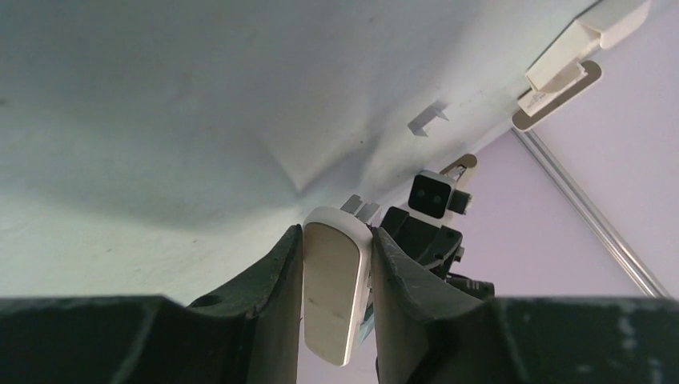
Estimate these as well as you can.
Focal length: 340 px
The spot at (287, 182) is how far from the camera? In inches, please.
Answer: Around 4.7 in.
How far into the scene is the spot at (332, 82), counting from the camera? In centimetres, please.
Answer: Around 7.6 cm.
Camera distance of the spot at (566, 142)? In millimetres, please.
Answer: Around 731 mm.
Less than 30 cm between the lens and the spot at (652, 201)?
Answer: No.
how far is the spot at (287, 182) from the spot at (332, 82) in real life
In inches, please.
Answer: Around 2.0 in.
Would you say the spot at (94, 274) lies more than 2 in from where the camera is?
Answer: Yes.
